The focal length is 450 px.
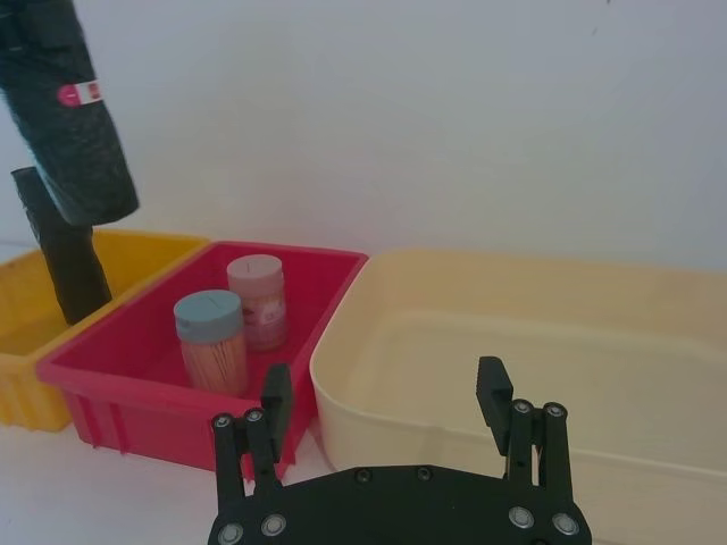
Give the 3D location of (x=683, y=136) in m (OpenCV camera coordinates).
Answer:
(0.309, -0.130, 0.428)

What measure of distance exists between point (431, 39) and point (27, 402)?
1.517 feet

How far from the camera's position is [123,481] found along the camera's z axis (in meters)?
0.294

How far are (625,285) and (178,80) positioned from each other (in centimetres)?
52.6

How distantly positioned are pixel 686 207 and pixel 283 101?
436 mm

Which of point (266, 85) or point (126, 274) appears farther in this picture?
point (126, 274)

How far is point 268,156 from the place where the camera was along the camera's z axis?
520 mm

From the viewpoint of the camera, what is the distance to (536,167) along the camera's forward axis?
466 mm

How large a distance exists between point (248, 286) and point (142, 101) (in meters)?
0.301

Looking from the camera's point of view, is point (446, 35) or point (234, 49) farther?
point (234, 49)

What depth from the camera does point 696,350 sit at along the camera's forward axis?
0.430m

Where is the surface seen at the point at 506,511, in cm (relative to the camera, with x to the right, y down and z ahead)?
(3.2, 5.5, 10.1)

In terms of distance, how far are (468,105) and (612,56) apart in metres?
0.136

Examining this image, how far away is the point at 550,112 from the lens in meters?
0.443

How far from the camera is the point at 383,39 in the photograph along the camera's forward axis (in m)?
0.445

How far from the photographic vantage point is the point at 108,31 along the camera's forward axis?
498 mm

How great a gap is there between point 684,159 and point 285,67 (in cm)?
41.4

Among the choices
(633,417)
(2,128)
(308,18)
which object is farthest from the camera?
(2,128)

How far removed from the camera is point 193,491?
28.9 cm

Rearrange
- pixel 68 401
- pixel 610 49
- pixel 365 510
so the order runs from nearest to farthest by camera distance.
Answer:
pixel 365 510, pixel 68 401, pixel 610 49

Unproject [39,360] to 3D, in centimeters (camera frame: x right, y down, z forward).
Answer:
(-21.8, 6.0, 29.8)

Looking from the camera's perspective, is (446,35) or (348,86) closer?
(446,35)

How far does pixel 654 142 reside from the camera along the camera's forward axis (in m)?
0.435
